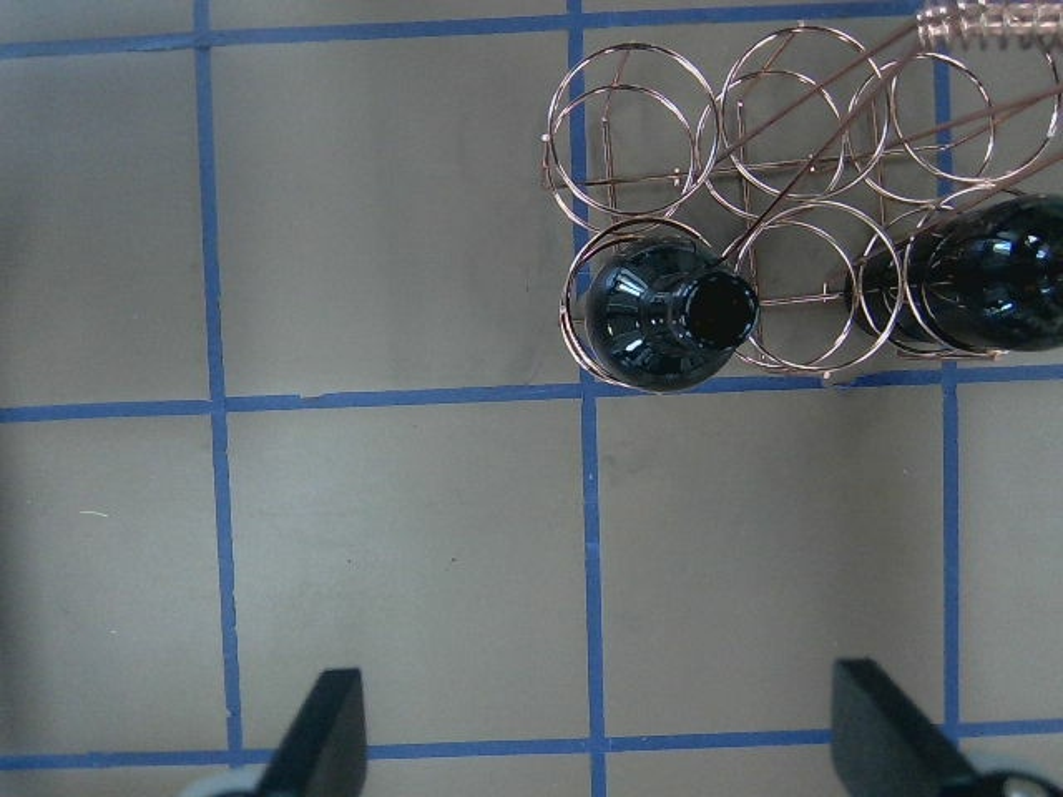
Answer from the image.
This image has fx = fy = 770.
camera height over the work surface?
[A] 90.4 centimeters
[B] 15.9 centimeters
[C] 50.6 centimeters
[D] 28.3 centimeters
[C]
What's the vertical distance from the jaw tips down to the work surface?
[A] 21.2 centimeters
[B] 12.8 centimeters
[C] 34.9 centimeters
[C]
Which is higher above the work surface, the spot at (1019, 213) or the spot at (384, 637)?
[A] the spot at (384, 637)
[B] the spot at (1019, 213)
[B]
